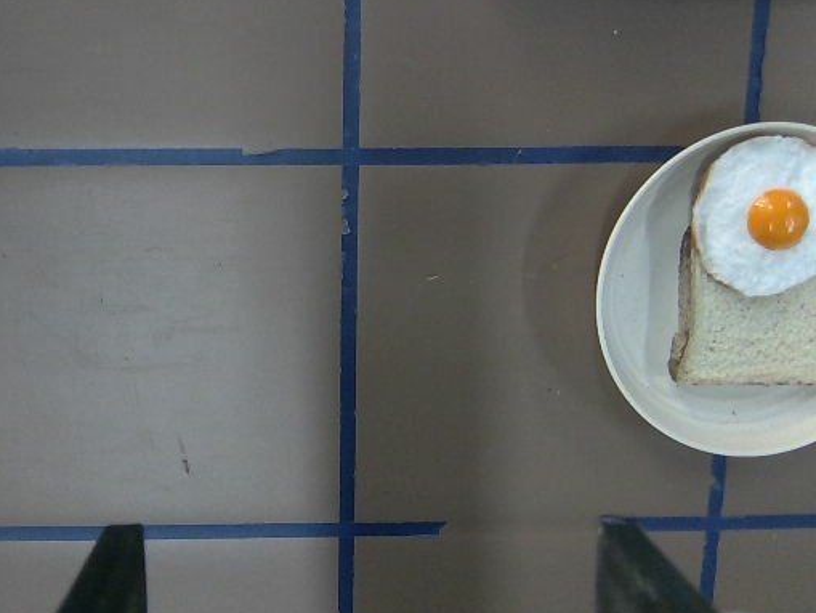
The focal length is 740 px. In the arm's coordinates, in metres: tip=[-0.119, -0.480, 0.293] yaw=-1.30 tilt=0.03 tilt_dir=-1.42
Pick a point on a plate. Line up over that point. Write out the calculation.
Plate: pixel (746, 421)
Where the gripper would land: (319, 312)
Gap right in the image ≈ 0.266 m
Gap up in the image ≈ -0.075 m
Image right, in the arm's axes = (cos(yaw), sin(yaw)) = (cos(-1.30), sin(-1.30)) = (0.267, -0.964)
Image up, in the arm's axes = (-sin(yaw), cos(yaw)) = (0.964, 0.267)
Move = gap right · image right + gap up · image up = 0.266 · (0.267, -0.964) + (-0.075) · (0.964, 0.267) = (-0.001, -0.276) m
Target = tip + move = (-0.119, -0.480) + (-0.001, -0.276) = (-0.120, -0.756) m
Distance to move = √((-0.001)² + (-0.276)²) = 0.276 m
Already lined up (within 0.02 m)? 0.276 ≥ 0.02, so no
